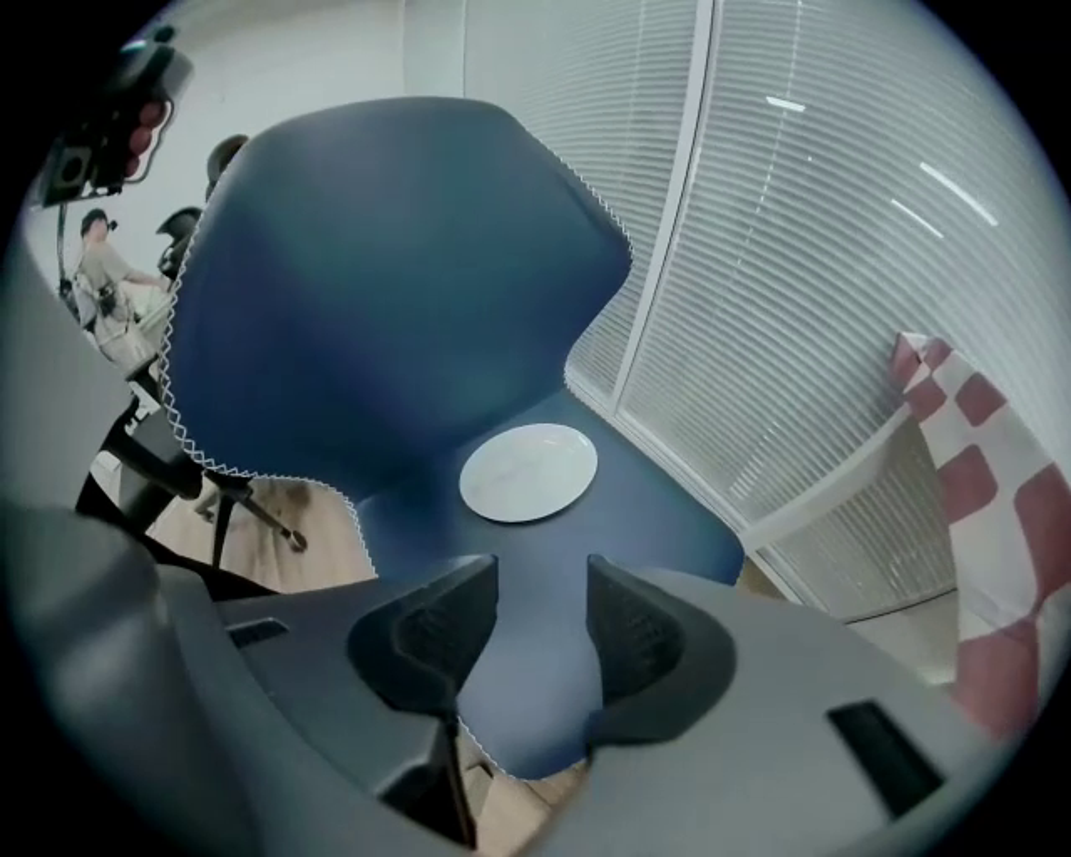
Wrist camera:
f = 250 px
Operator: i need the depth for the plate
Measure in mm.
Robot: 320 millimetres.
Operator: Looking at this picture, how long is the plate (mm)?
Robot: 179 millimetres.
